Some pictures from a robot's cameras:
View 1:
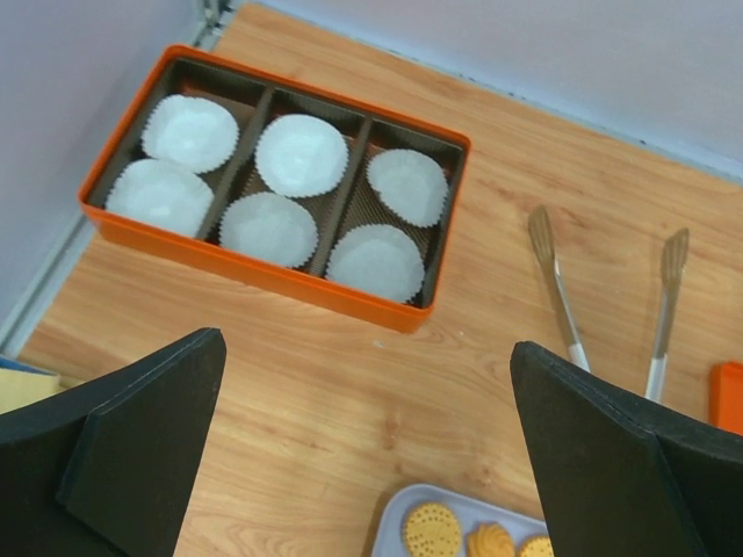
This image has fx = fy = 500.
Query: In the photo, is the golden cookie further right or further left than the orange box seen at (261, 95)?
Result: right
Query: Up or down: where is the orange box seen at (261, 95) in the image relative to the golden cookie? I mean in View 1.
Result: up
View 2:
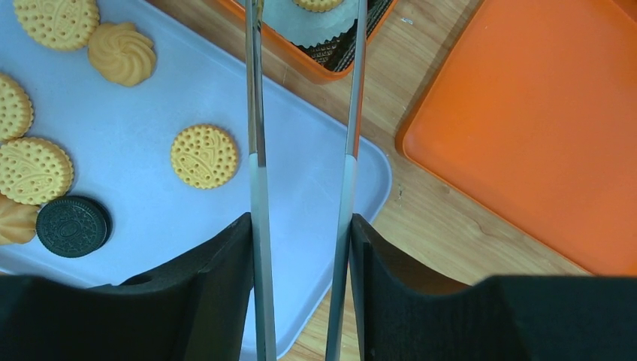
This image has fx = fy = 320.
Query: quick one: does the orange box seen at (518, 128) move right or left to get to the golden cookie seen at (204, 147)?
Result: left
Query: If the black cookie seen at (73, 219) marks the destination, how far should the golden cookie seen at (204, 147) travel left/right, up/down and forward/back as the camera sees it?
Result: left 9.5 cm, down 5.3 cm and back 0.3 cm
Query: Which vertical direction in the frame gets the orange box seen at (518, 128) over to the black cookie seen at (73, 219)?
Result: down
